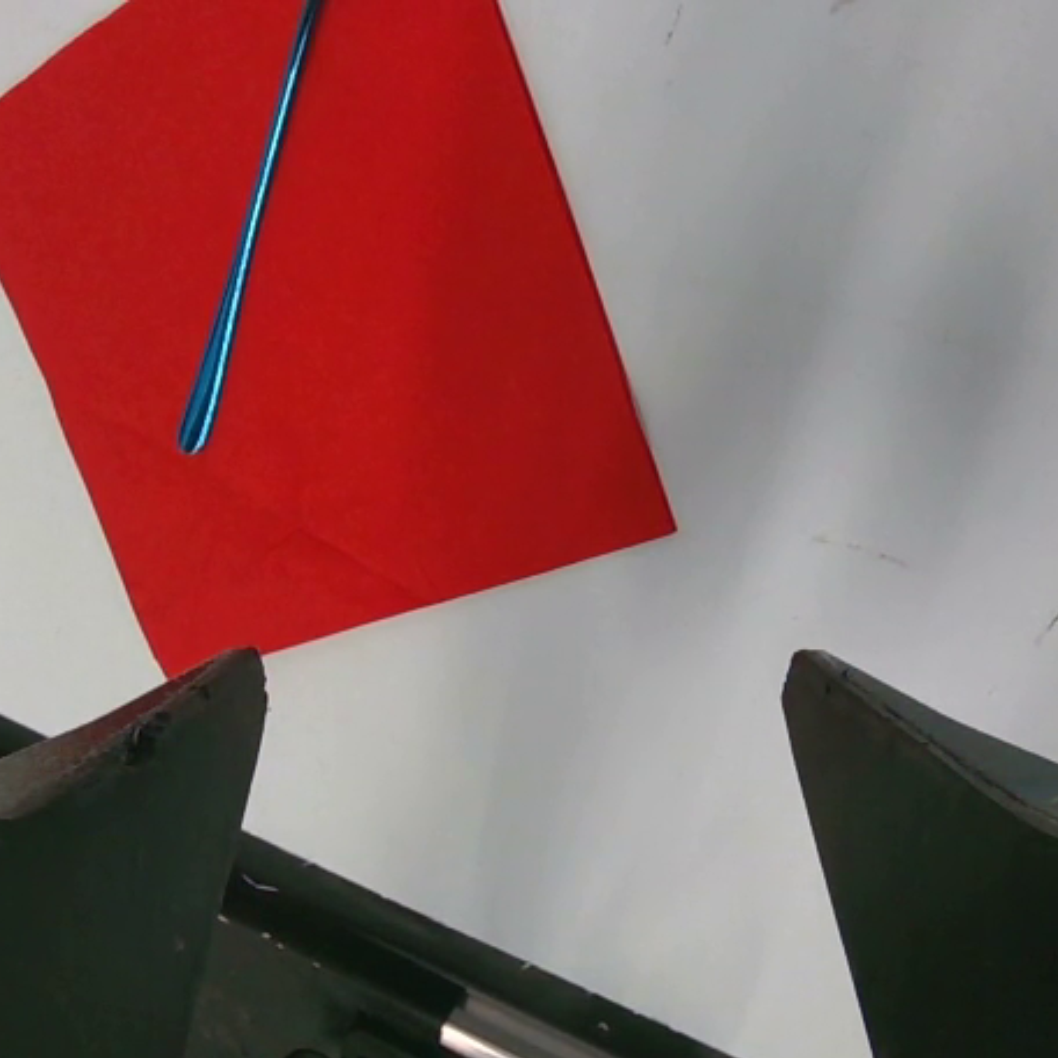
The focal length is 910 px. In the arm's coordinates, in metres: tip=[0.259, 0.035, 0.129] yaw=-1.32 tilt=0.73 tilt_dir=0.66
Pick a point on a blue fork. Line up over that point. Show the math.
Blue fork: pixel (198, 423)
Going straight down, the gripper lands at: (667, 533)
Offset right in the image ≈ -0.158 m
Offset up in the image ≈ 0.029 m
Image right, in the arm's axes = (cos(yaw), sin(yaw)) = (cos(-1.32), sin(-1.32)) = (0.248, -0.969)
Image up, in the arm's axes = (-sin(yaw), cos(yaw)) = (0.969, 0.248)
Move = offset right × image right + offset up × image up = -0.158 × (0.248, -0.969) + 0.029 × (0.969, 0.248) = (-0.011, 0.160) m
New position = tip + move = (0.259, 0.035) + (-0.011, 0.160) = (0.248, 0.195) m
Length of the move = √((-0.011)² + 0.160²) = 0.160 m
Lined up before the move (within 0.02 m)? 0.160 ≥ 0.02, so no
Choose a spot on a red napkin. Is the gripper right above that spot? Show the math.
Red napkin: pixel (430, 439)
Going straight down, the gripper lands at: (667, 533)
Offset right in the image ≈ -0.072 m
Offset up in the image ≈ 0.025 m
Image right, in the arm's axes = (cos(yaw), sin(yaw)) = (cos(-1.32), sin(-1.32)) = (0.248, -0.969)
Image up, in the arm's axes = (-sin(yaw), cos(yaw)) = (0.969, 0.248)
Move = offset right × image right + offset up × image up = -0.072 × (0.248, -0.969) + 0.025 × (0.969, 0.248) = (0.006, 0.076) m
New position = tip + move = (0.259, 0.035) + (0.006, 0.076) = (0.265, 0.111) m
Length of the move = √(0.006² + 0.076²) = 0.076 m
Lined up (within 0.02 m)? 0.076 ≥ 0.02, so no
